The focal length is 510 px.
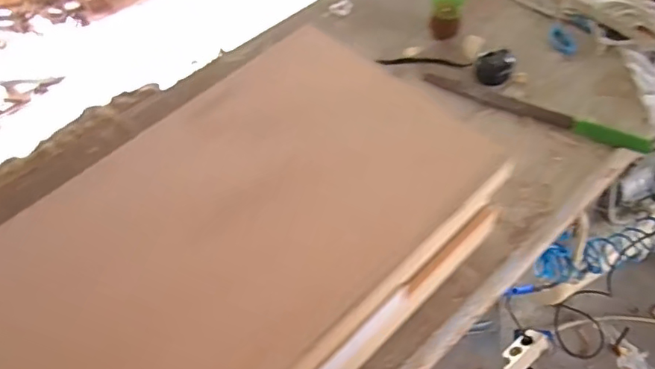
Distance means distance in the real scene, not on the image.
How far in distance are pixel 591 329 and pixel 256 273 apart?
117.7 cm

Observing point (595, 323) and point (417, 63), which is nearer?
point (417, 63)

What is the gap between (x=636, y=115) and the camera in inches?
29.83

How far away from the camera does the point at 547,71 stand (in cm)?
84.0

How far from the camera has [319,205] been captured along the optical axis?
53.2cm

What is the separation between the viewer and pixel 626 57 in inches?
32.24

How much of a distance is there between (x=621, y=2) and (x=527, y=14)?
0.503 feet

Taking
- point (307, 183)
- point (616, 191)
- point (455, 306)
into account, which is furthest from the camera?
point (616, 191)

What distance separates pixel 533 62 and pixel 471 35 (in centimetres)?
12.4

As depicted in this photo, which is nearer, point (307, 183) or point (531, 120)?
point (307, 183)

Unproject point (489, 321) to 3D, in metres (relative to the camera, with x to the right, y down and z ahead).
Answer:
(0.345, 0.291, 1.061)

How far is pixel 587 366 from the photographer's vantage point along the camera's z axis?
1.288 metres

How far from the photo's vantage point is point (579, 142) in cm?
74.1

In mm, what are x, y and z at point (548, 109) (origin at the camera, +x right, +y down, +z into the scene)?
(356, -120, 800)

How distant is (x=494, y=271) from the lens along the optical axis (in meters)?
0.649

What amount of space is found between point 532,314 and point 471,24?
0.866 meters

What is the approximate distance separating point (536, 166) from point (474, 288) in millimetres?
218

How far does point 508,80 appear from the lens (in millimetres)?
844

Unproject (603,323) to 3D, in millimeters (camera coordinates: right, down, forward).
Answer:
(752, 378, 1341)

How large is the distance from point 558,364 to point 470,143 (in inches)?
40.81

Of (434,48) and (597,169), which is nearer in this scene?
(597,169)

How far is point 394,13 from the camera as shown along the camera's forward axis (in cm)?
95.4

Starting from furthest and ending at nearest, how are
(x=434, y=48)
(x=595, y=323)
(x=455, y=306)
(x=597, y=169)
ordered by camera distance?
(x=595, y=323)
(x=434, y=48)
(x=597, y=169)
(x=455, y=306)
